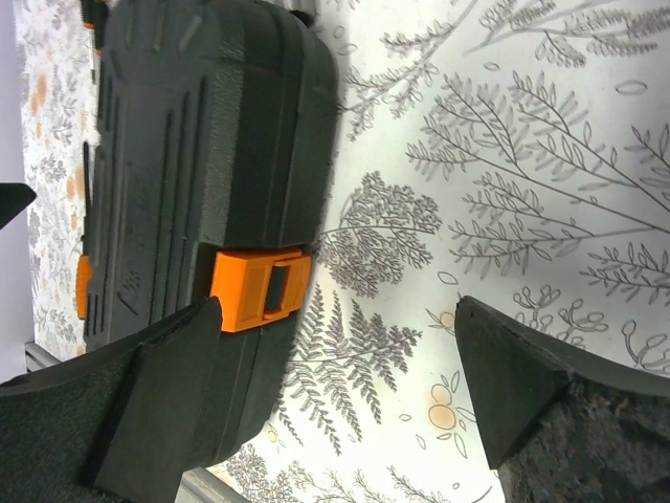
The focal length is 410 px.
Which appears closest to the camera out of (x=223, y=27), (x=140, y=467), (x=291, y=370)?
(x=140, y=467)

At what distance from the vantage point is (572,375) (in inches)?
3.06

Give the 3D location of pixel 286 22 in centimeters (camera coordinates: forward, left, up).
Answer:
(17.0, 2.2, 9.8)

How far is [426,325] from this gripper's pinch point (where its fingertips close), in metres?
0.052

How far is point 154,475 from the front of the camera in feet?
0.316

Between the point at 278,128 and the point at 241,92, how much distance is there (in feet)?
0.070

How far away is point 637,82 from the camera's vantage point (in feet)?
0.414

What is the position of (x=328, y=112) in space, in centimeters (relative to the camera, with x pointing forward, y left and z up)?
(19.3, 0.5, 6.8)

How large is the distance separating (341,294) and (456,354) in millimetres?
66

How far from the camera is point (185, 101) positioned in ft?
0.571

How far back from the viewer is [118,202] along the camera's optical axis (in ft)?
0.732

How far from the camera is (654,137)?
124 millimetres

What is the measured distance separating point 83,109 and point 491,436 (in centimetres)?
49.4

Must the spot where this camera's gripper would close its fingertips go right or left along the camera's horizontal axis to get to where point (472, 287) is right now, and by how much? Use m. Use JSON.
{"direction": "right", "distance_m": 0.055}

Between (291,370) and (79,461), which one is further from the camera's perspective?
(291,370)

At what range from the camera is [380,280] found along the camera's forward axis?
195mm

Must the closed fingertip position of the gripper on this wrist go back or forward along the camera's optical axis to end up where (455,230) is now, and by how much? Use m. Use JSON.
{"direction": "forward", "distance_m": 0.019}

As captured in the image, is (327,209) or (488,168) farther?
(327,209)

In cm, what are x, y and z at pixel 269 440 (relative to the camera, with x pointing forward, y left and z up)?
(25.8, 4.4, -11.6)

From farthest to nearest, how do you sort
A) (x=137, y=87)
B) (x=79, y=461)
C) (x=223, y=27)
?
(x=137, y=87) > (x=223, y=27) > (x=79, y=461)

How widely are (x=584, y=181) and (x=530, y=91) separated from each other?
38 millimetres

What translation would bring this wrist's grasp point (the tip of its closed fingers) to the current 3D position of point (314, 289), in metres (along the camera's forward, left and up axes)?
(0.074, 0.012, 0.000)

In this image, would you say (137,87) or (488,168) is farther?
(137,87)

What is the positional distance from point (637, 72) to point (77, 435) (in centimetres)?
17.2

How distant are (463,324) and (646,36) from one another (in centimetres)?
10.5

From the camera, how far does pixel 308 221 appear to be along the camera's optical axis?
8.01 inches

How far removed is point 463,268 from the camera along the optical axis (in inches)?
6.60
